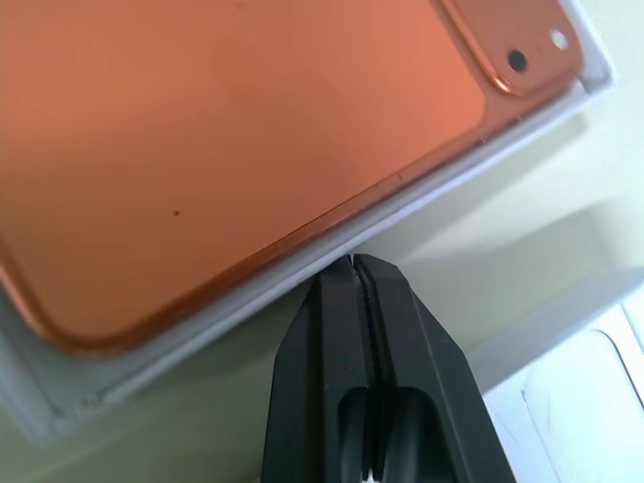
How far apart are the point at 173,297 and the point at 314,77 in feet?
0.177

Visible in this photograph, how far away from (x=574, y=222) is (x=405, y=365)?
0.286 feet

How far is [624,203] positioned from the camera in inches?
4.84

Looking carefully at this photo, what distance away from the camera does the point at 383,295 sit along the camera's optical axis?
7.2cm

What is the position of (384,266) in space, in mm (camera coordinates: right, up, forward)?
(13, -5, 77)

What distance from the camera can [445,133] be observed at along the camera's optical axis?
91mm

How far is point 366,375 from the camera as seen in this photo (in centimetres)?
6.1

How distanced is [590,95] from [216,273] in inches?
4.12

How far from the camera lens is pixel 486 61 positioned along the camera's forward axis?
3.73 inches

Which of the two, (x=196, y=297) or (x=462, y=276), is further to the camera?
(x=462, y=276)

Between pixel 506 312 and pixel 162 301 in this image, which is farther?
pixel 506 312

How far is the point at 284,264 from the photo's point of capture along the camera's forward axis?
0.261 feet

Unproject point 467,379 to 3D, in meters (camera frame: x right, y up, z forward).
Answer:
(0.023, -0.022, 0.062)

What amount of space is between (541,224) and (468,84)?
0.156ft

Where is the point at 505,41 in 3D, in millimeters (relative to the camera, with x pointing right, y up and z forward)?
(45, 48, 94)

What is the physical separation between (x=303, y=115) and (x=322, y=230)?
25 mm

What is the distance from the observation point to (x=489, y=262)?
0.108m

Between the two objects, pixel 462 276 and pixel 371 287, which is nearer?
pixel 371 287

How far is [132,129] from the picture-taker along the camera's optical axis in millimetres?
78

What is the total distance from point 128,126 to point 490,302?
0.095 metres

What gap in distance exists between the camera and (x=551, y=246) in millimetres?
113
